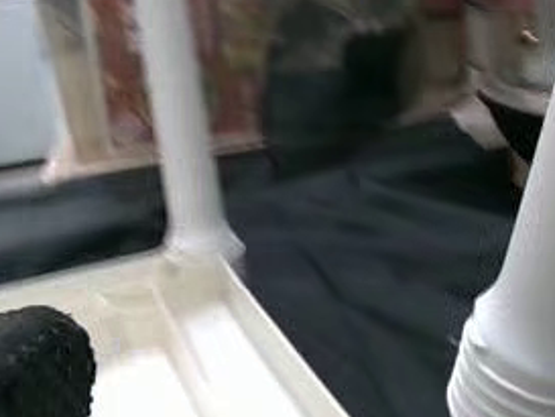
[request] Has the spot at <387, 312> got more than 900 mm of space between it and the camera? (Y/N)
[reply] N.
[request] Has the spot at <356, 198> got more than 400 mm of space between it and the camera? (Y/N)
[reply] Y.
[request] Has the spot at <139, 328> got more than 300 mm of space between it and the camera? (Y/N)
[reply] Y.
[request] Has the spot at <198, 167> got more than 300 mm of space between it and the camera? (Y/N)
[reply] Y.
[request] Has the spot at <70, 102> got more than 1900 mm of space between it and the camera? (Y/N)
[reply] N.
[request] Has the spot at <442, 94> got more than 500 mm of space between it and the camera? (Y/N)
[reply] Y.
